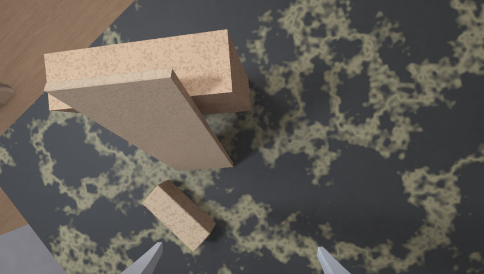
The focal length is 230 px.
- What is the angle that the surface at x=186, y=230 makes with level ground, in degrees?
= 0
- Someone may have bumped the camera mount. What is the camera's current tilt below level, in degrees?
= 83
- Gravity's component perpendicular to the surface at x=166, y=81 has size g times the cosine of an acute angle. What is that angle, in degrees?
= 66
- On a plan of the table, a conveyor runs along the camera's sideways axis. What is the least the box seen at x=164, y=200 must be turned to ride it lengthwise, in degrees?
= 41
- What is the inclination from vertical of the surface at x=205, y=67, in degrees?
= 90
